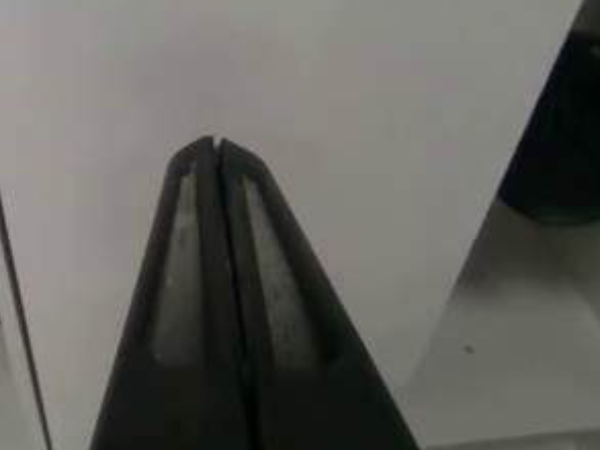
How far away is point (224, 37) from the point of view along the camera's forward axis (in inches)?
8.46

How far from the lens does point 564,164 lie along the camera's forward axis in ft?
1.37

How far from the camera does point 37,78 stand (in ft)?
0.66

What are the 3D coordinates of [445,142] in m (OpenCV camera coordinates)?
(0.056, -0.034, 0.284)

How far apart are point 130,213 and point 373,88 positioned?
0.10 m

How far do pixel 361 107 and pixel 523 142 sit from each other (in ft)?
0.65

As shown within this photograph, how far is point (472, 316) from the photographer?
59.2 centimetres

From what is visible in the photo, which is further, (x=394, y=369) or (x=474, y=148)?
(x=394, y=369)

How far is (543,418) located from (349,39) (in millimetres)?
403

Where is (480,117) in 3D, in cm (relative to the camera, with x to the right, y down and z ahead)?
(6.8, -4.2, 28.0)

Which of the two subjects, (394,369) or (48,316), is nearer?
(48,316)

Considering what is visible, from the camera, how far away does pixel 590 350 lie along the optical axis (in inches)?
23.13

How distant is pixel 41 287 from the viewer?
0.863 ft

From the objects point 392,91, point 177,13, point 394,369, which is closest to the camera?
point 177,13

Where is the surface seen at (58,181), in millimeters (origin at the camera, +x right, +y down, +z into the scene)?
(-87, -16, 232)

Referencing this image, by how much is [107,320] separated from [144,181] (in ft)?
0.25

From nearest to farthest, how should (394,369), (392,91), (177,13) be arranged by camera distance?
(177,13) < (392,91) < (394,369)

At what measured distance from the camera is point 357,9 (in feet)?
0.74

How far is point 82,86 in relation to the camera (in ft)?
0.68

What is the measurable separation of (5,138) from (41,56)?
34 millimetres

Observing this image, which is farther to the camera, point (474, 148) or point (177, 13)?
point (474, 148)

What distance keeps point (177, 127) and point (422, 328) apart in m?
0.20

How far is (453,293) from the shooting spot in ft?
1.98
